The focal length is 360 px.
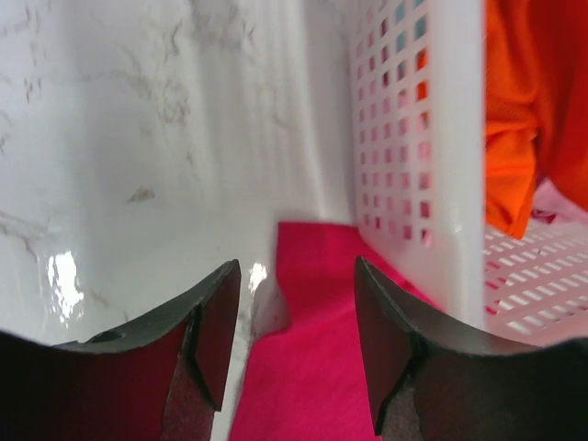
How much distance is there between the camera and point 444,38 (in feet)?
0.312

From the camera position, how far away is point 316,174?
194mm

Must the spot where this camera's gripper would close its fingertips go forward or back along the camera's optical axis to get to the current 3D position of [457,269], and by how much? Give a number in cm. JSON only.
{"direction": "back", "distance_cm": 4.6}

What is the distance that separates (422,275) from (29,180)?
155 mm

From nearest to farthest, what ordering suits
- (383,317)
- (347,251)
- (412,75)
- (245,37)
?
(383,317) → (412,75) → (245,37) → (347,251)

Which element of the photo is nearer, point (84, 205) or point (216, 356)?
point (216, 356)

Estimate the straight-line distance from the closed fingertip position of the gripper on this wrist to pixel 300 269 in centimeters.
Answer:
4.3

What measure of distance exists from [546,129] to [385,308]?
12.3cm

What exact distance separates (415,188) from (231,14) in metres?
0.117

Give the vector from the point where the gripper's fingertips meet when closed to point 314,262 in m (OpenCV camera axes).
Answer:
(0.010, 0.003, 0.044)

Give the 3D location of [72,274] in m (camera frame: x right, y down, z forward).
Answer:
(-0.094, 0.022, 0.148)

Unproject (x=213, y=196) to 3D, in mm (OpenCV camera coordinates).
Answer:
(-41, -12, 171)

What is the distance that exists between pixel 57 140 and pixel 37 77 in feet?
0.078

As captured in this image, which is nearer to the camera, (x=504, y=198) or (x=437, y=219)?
(x=437, y=219)

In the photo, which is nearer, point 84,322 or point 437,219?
point 437,219

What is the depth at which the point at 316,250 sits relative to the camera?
7.62 inches

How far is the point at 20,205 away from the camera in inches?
5.43

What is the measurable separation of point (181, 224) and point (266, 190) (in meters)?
0.045

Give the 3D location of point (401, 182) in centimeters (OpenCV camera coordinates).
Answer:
(4.1, -1.6, 14.5)

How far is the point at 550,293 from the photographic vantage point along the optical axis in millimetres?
171

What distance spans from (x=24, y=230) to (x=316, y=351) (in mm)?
149

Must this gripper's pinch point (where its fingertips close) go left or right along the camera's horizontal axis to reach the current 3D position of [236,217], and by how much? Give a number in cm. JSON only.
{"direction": "left", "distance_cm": 2.9}

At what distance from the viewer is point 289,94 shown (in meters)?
0.183

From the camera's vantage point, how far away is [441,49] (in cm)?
9.6

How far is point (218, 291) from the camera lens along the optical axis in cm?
10.8

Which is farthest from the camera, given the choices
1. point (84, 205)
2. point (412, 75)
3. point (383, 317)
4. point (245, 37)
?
point (245, 37)

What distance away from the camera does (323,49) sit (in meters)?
0.189
